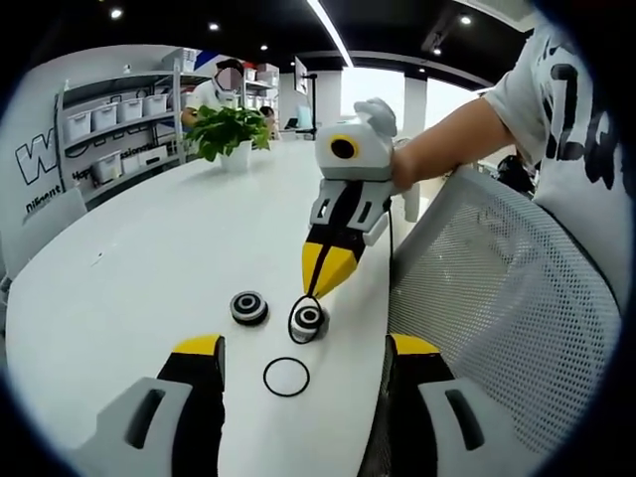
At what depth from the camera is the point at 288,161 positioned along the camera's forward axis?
0.932 meters

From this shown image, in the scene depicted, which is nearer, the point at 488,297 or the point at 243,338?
the point at 488,297

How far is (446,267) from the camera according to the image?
0.748 feet

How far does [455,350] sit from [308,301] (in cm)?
18.3

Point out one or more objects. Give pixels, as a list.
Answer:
- loose ring [287,360]

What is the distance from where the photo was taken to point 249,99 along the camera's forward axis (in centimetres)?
292.3

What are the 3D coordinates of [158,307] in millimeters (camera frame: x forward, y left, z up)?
(224, 218, -92)

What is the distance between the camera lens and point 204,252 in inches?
13.09

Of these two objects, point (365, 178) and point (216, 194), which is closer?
point (365, 178)

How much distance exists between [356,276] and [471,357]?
0.191 m

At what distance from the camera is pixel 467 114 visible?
0.201m

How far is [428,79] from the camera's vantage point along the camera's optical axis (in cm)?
348.5

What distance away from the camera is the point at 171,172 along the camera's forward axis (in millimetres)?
959

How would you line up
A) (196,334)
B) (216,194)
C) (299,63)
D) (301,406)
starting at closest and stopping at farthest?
1. (301,406)
2. (196,334)
3. (216,194)
4. (299,63)

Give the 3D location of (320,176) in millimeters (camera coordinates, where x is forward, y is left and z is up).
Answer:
(706, -21, 228)

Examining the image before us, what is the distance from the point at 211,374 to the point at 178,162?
2.895 metres

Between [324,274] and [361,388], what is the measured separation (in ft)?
0.384

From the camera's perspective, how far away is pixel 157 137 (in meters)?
1.906
